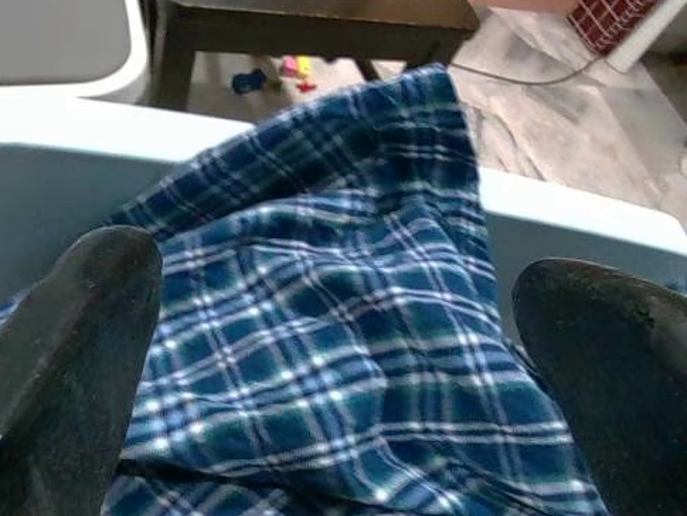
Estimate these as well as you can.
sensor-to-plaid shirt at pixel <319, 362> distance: 16.9cm.
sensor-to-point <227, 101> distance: 111.4cm.
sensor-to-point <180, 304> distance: 18.3cm.
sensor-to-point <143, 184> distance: 21.3cm.
